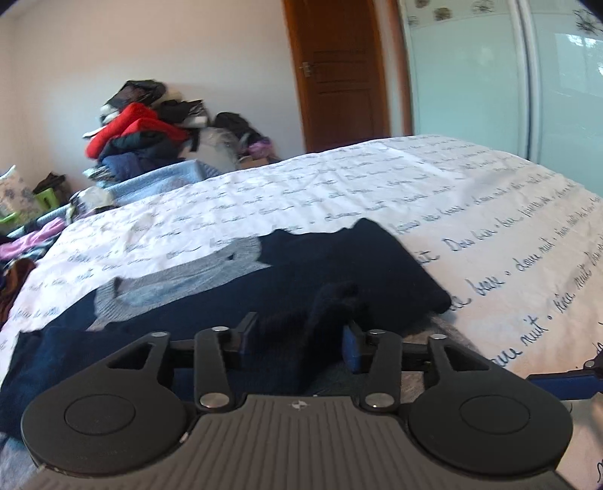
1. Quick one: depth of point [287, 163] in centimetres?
Around 62.5 centimeters.
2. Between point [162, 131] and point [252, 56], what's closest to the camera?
Point [162, 131].
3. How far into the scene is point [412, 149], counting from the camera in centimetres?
Around 58.6 centimeters.
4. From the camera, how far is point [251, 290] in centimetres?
Around 24.0 centimeters.
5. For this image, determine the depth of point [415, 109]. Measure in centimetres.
Around 134.5 centimeters.
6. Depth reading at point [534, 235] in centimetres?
Around 25.2 centimeters.
